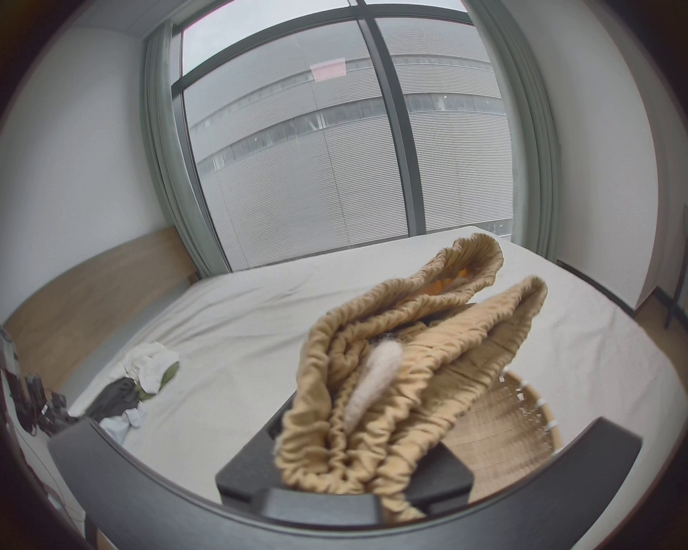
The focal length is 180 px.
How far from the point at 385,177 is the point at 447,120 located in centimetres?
50.9

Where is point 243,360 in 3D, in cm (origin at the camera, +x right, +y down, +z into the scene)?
(-25.6, 21.5, 41.4)

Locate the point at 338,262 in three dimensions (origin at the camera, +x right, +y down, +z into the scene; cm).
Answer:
(-2.2, -6.6, 90.7)

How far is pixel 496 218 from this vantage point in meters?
0.948

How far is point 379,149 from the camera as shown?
95.6 cm

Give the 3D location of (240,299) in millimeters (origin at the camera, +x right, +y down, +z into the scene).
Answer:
(-446, 105, 743)

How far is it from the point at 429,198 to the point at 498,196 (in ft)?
1.560

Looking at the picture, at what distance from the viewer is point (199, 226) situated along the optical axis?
105.4cm

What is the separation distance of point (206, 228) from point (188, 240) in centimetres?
17.3

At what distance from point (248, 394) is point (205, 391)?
13.2 cm

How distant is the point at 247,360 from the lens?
41.2cm

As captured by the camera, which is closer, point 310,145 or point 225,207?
point 310,145

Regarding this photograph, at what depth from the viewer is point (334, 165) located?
101.0 cm

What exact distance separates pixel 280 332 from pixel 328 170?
95.7 centimetres

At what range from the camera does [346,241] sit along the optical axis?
1187 millimetres

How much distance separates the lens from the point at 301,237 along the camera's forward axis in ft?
3.919

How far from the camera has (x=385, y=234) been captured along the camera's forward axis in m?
1.157

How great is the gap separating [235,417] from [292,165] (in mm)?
1213

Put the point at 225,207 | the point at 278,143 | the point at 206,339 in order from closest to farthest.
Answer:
1. the point at 206,339
2. the point at 278,143
3. the point at 225,207

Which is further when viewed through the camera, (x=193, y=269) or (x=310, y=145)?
(x=193, y=269)

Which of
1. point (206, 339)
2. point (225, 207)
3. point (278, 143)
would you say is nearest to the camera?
point (206, 339)

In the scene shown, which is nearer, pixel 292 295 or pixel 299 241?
pixel 292 295

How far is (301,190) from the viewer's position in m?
1.080
